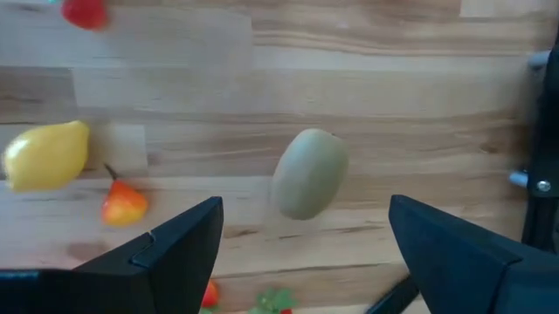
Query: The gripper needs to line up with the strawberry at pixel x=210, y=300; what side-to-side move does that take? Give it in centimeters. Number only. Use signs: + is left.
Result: +7.7
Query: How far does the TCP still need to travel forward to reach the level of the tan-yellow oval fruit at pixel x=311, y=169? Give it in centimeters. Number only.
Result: 9.1
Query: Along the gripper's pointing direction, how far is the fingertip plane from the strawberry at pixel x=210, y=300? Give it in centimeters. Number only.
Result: 9.2
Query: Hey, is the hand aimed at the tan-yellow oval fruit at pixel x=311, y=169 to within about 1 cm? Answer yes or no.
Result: No
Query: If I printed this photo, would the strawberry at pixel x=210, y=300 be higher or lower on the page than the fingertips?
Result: Lower
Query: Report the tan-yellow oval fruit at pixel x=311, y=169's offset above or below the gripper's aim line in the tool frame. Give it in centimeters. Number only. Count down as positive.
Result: +2.4
